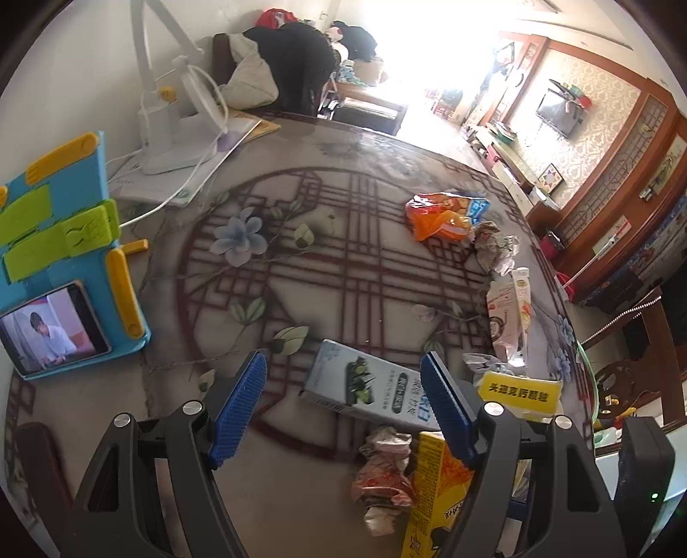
<question>Estimate the camera's range to point (422,187).</question>
<answer>46.6 centimetres.</answer>
<question>How do point (346,445) and point (492,96) compare, which is closer to the camera?</question>
<answer>Point (346,445).</answer>
<question>Between point (423,223) and point (341,127), what's the distance?</question>
<answer>36.0 centimetres.</answer>
